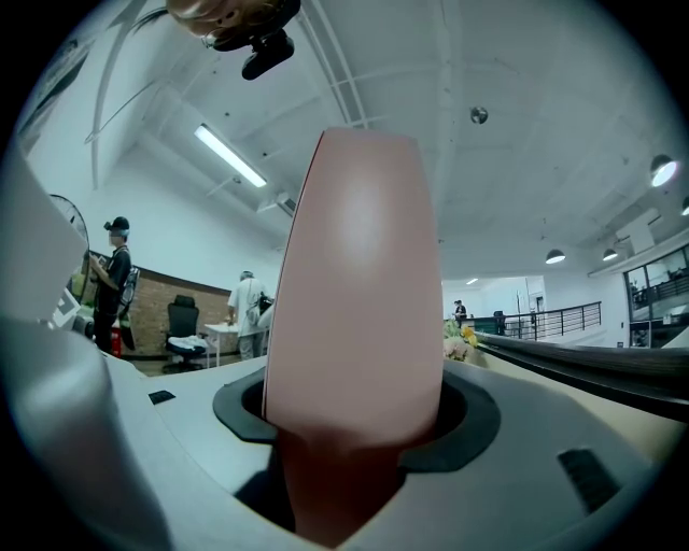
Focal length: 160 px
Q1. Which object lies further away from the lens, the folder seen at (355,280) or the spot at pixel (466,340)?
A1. The spot at pixel (466,340)

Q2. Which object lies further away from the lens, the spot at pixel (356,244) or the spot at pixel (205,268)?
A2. The spot at pixel (205,268)

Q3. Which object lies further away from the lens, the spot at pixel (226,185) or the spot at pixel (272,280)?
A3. The spot at pixel (272,280)

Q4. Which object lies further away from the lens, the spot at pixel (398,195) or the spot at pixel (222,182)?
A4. The spot at pixel (222,182)

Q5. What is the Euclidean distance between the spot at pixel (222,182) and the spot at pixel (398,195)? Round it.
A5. 12 feet

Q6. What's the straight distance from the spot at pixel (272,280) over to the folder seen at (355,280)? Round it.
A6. 15 feet

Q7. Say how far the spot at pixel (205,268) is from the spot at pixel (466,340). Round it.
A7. 12 feet

